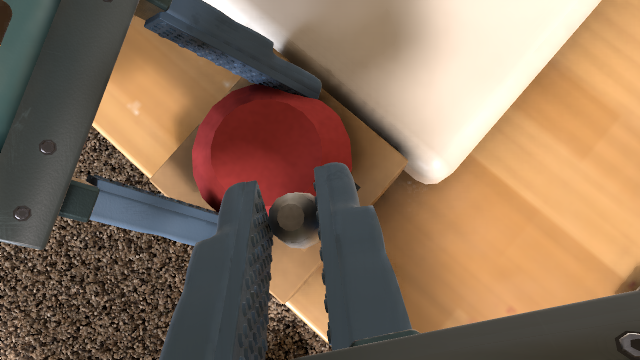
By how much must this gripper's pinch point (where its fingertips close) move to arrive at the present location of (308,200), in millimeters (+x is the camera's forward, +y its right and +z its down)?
(-8, 5, 0)

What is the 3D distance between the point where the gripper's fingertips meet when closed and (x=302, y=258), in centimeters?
8.1

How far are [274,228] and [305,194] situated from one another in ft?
0.05

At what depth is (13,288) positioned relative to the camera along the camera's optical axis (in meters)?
1.07

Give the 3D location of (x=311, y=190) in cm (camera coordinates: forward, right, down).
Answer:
(19.7, -0.3, 0.4)

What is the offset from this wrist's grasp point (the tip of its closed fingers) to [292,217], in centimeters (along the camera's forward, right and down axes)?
(-1.3, 0.1, 0.4)

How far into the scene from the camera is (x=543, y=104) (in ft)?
0.91

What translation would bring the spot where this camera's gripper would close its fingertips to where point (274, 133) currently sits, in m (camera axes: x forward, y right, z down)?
(0.047, -0.010, -0.025)

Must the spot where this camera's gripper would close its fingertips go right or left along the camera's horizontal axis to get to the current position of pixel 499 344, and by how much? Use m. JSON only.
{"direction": "right", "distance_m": 0.031}

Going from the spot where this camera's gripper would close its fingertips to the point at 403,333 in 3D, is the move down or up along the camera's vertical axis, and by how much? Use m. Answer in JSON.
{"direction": "down", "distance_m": 0.019}

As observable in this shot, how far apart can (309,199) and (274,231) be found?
1.4cm

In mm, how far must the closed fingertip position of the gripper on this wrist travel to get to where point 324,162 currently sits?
49

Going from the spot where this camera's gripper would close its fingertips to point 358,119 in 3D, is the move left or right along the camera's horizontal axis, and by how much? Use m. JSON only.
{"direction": "right", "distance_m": 0.027}

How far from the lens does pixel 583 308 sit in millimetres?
62

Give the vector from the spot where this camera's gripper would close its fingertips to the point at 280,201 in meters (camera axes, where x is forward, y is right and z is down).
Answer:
(-0.009, -0.003, 0.000)

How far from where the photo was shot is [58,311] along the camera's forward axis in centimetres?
105.1

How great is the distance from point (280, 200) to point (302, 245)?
0.02 m

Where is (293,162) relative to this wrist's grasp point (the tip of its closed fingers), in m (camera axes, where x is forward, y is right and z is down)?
(0.045, -0.002, -0.013)

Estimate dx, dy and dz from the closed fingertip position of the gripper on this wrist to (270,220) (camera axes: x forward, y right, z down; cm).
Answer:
(-0.9, -0.6, 0.6)

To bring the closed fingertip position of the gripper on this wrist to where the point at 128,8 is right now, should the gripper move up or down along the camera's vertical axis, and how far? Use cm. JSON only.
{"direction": "up", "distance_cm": 6.1}
